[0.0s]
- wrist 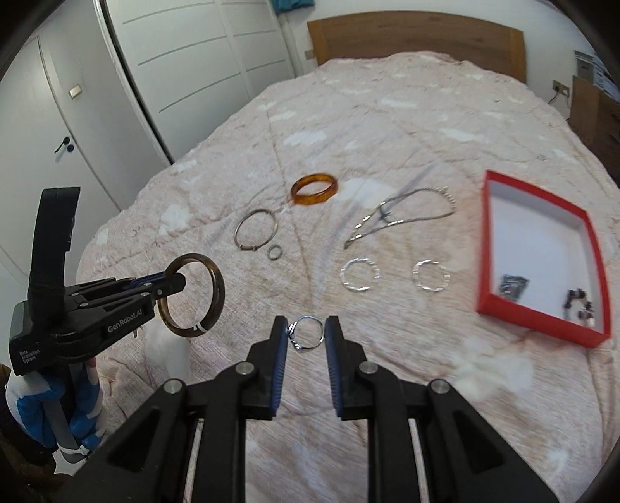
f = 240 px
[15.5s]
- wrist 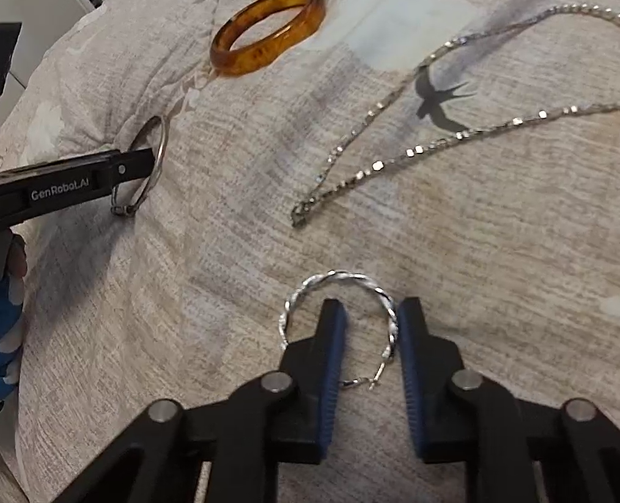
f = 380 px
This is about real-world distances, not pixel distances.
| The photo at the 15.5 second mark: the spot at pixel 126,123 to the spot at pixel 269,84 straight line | 11.5 cm |
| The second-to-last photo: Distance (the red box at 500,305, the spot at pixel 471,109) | 71.4 cm |
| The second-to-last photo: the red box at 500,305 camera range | 15.7 cm |
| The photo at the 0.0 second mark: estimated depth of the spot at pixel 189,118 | 97.4 cm |
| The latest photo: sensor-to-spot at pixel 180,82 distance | 20.1 cm |
